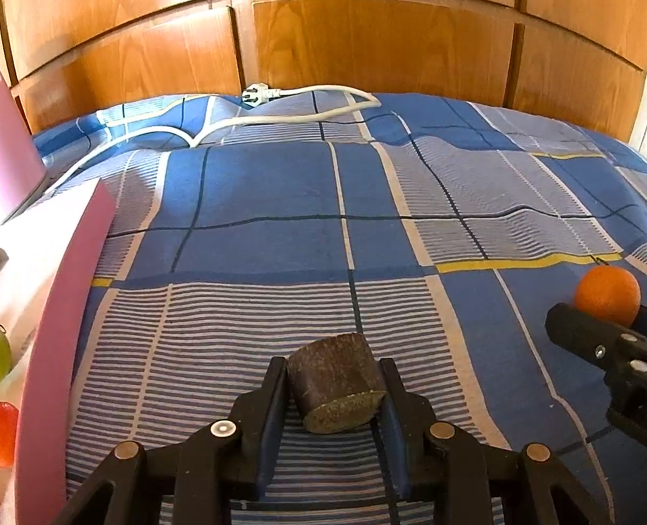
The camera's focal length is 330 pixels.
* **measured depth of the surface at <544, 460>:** 5 cm
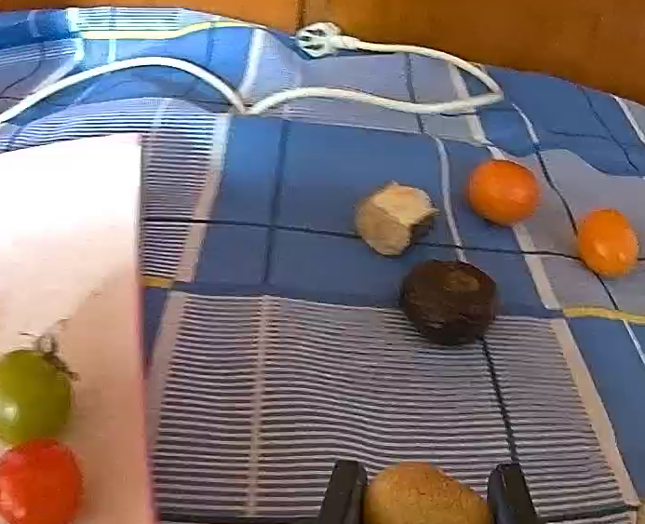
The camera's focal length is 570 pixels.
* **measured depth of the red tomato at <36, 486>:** 14 cm
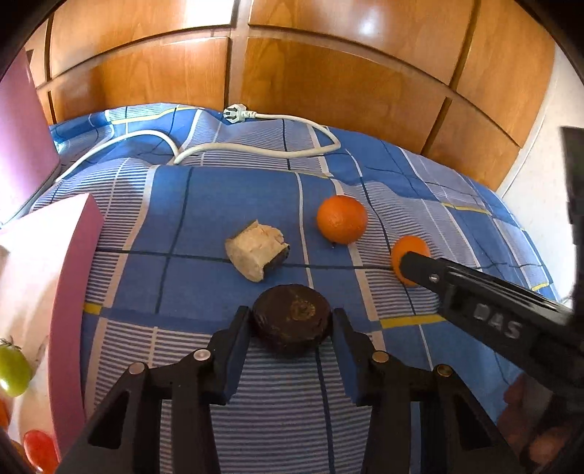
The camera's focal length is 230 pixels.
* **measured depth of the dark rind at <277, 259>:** 13 cm
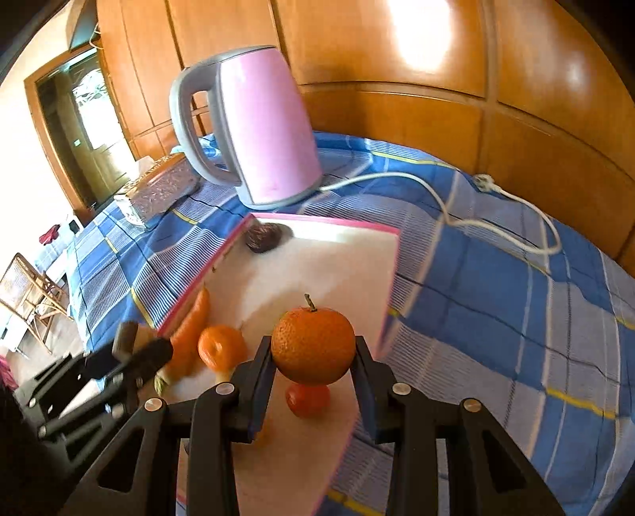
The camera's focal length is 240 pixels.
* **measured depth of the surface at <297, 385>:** 16 cm
